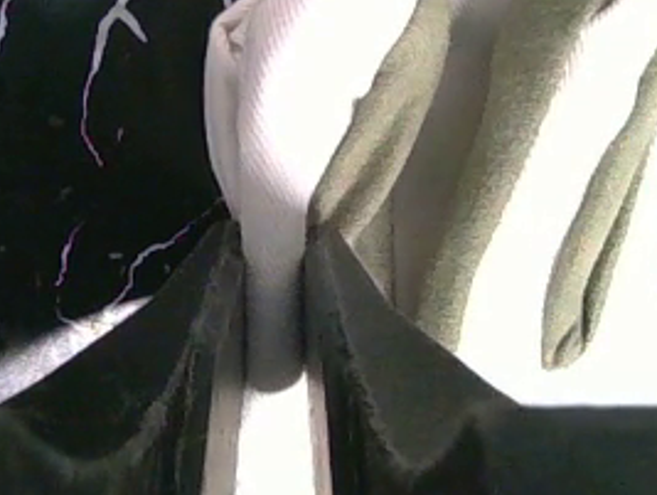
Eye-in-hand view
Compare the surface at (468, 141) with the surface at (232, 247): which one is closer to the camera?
The surface at (232, 247)
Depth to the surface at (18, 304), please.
135 mm
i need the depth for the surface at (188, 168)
142 mm
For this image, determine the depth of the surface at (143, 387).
85 mm
